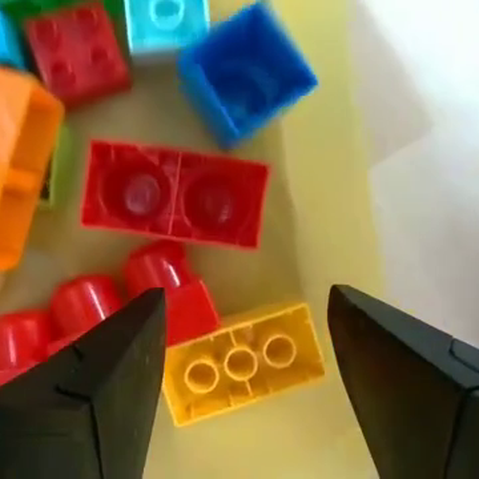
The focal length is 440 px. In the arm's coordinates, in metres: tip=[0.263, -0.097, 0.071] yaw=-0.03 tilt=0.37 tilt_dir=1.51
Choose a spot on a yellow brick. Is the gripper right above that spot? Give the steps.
Yellow brick: pixel (238, 359)
Spot straight below the gripper: (238, 282)
Gap right in the picture ≈ -0.001 m
Gap up in the picture ≈ -0.028 m
Picture right, in the arm's axes = (cos(yaw), sin(yaw)) = (cos(-0.03), sin(-0.03)) = (1.000, -0.030)
Picture up, in the arm's axes = (-sin(yaw), cos(yaw)) = (0.030, 1.000)
Move = gap right × picture right + gap up × picture up = -0.001 × (1.000, -0.030) + (-0.028) × (0.030, 1.000) = (-0.002, -0.028) m
New position = tip + move = (0.263, -0.097) + (-0.002, -0.028) = (0.261, -0.125) m
Length of the move = √((-0.002)² + (-0.028)²) = 0.028 m
Lined up (within 0.02 m)? 0.028 ≥ 0.02, so no
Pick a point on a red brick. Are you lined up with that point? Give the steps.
Red brick: pixel (176, 193)
Spot straight below the gripper: (238, 282)
Gap right in the picture ≈ -0.024 m
Gap up in the picture ≈ 0.035 m
Picture right, in the arm's axes = (cos(yaw), sin(yaw)) = (cos(-0.03), sin(-0.03)) = (1.000, -0.030)
Picture up, in the arm's axes = (-sin(yaw), cos(yaw)) = (0.030, 1.000)
Move = gap right × picture right + gap up × picture up = -0.024 × (1.000, -0.030) + 0.035 × (0.030, 1.000) = (-0.023, 0.036) m
New position = tip + move = (0.263, -0.097) + (-0.023, 0.036) = (0.240, -0.061) m
Length of the move = √((-0.023)² + 0.036²) = 0.043 m
Lined up (within 0.02 m)? 0.043 ≥ 0.02, so no
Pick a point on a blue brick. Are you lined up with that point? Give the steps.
Blue brick: pixel (245, 73)
Spot straight below the gripper: (238, 282)
Gap right in the picture ≈ 0.002 m
Gap up in the picture ≈ 0.081 m
Picture right, in the arm's axes = (cos(yaw), sin(yaw)) = (cos(-0.03), sin(-0.03)) = (1.000, -0.030)
Picture up, in the arm's axes = (-sin(yaw), cos(yaw)) = (0.030, 1.000)
Move = gap right × picture right + gap up × picture up = 0.002 × (1.000, -0.030) + 0.081 × (0.030, 1.000) = (0.004, 0.081) m
New position = tip + move = (0.263, -0.097) + (0.004, 0.081) = (0.267, -0.016) m
Length of the move = √(0.004² + 0.081²) = 0.081 m
Lined up (within 0.02 m)? 0.081 ≥ 0.02, so no
